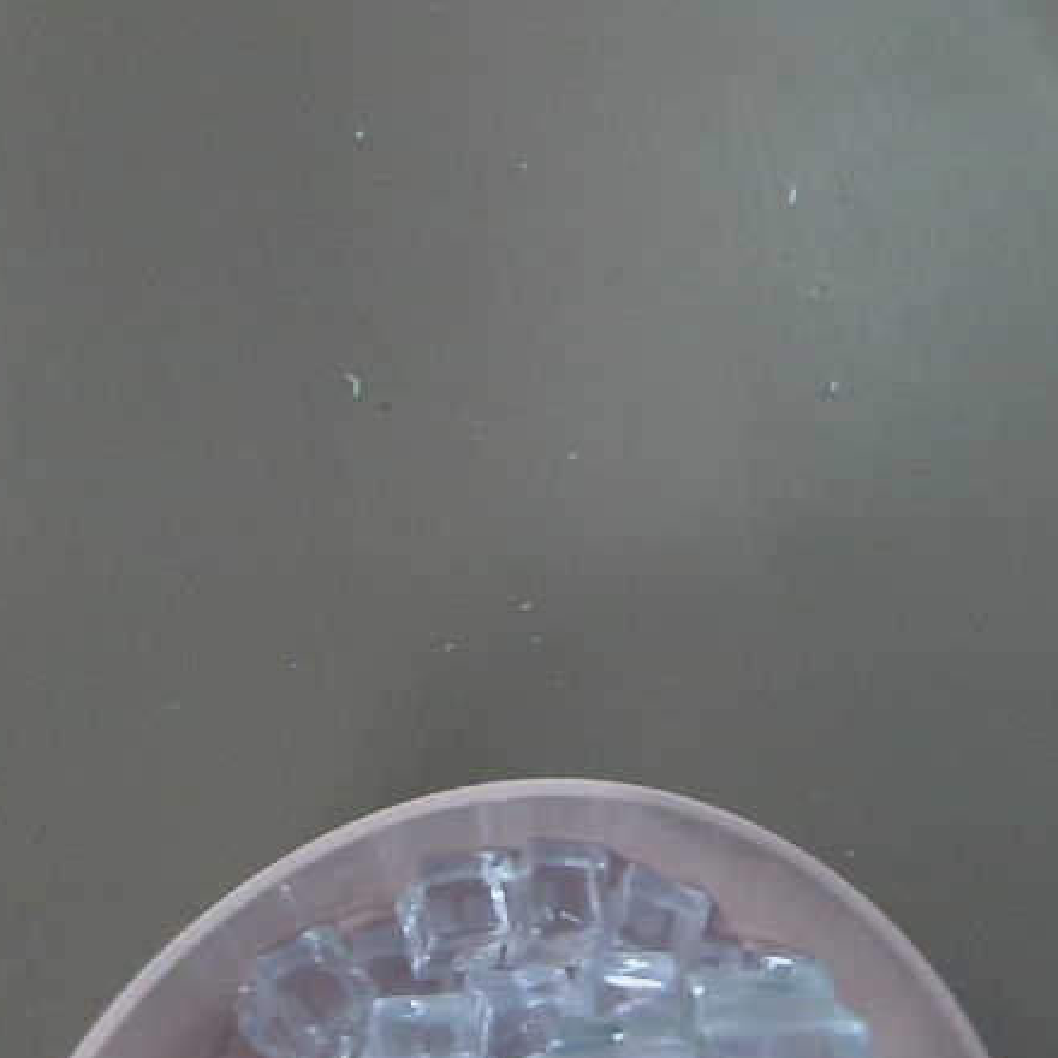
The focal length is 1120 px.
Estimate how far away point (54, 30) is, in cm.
34.7
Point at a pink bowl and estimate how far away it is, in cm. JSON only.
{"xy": [167, 1051], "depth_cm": 21.5}
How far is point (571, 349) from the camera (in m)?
0.35
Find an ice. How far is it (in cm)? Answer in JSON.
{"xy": [455, 914], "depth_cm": 24.8}
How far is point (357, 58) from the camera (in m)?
0.37
